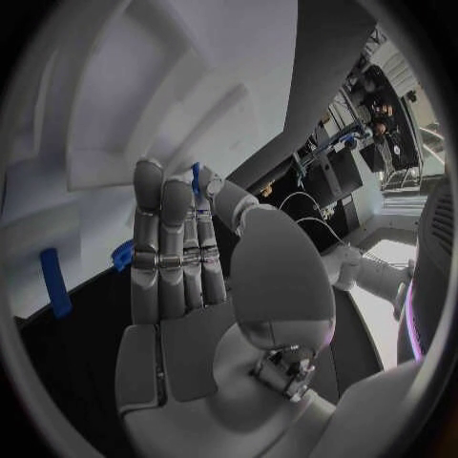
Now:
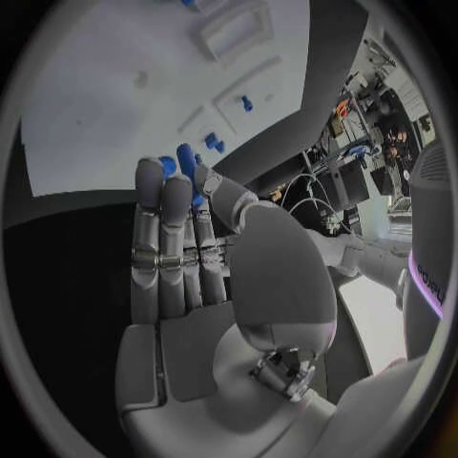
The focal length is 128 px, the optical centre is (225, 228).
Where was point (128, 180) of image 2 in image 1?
[100, 266]
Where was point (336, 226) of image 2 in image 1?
[330, 212]
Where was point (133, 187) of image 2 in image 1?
[107, 265]
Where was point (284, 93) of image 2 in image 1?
[263, 124]
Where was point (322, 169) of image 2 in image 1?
[312, 161]
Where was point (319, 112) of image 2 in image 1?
[308, 121]
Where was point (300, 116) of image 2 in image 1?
[285, 134]
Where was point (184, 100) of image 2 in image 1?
[118, 204]
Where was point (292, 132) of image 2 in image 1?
[277, 148]
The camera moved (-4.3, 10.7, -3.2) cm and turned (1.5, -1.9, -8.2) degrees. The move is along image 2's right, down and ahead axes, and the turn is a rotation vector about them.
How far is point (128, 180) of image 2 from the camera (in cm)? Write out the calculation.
Match in image 1: (100, 266)
Lens distortion: too large to triangulate
Depth by eye ≈ 21.2 cm
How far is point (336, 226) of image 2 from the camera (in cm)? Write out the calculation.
Match in image 1: (330, 212)
Lens distortion: too large to triangulate
Depth by eye ≈ 163.3 cm
